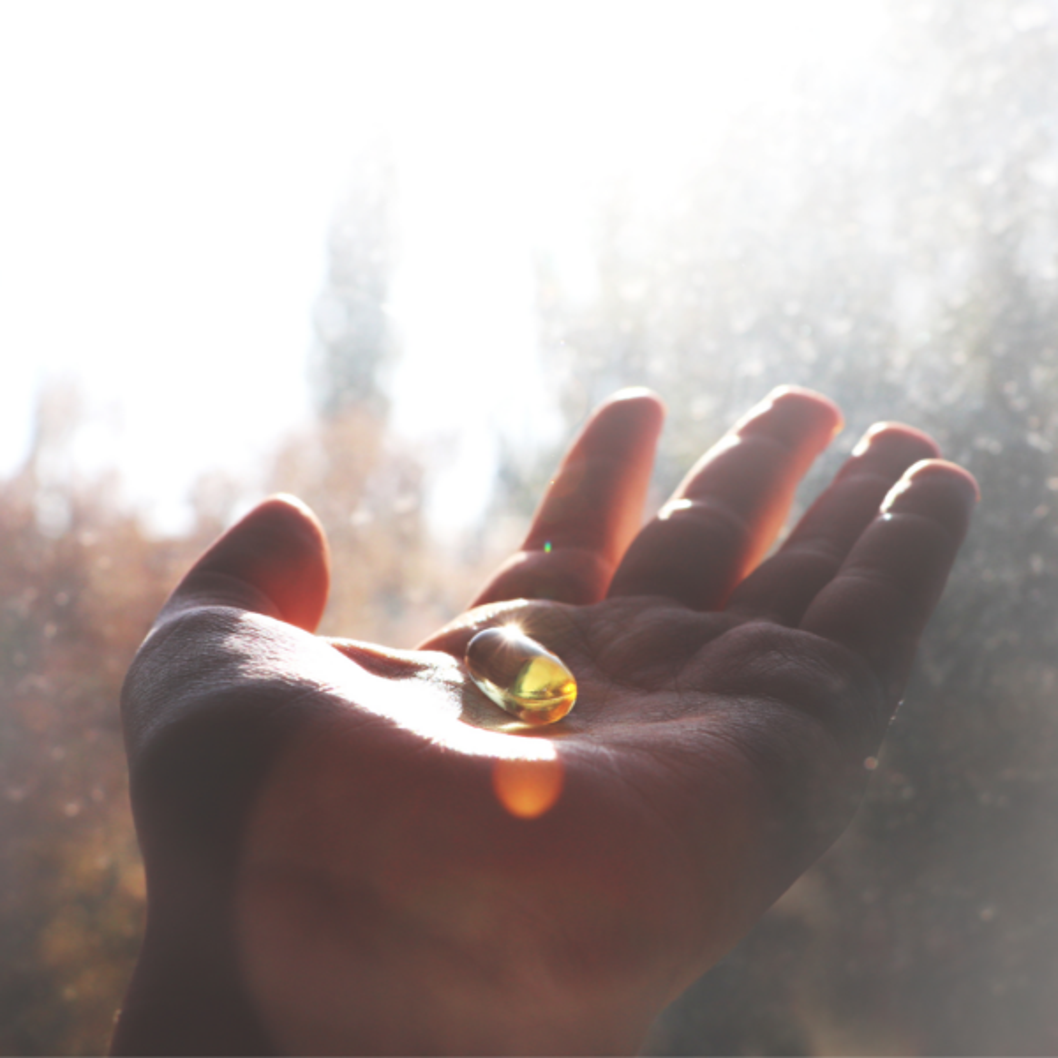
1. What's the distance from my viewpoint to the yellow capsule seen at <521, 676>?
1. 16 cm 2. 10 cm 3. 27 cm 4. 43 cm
1
